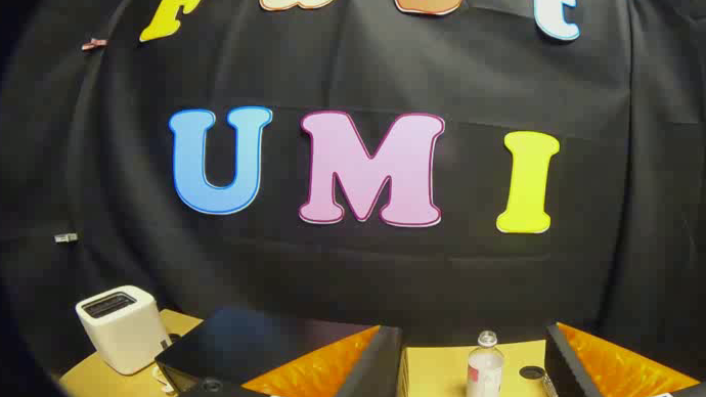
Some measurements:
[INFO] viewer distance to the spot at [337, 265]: 0.869 meters
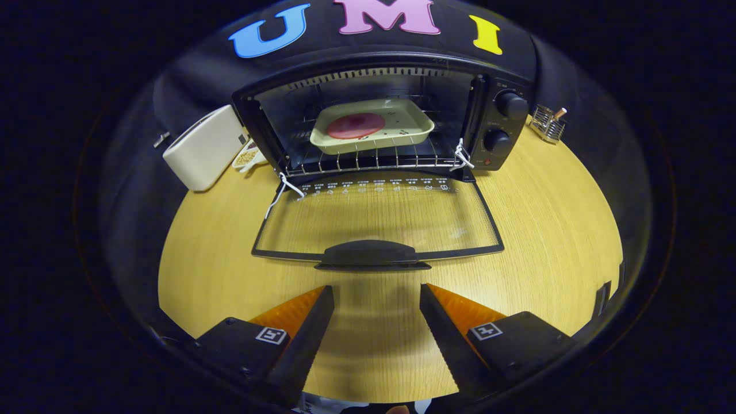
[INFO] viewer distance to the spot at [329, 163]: 0.243 meters
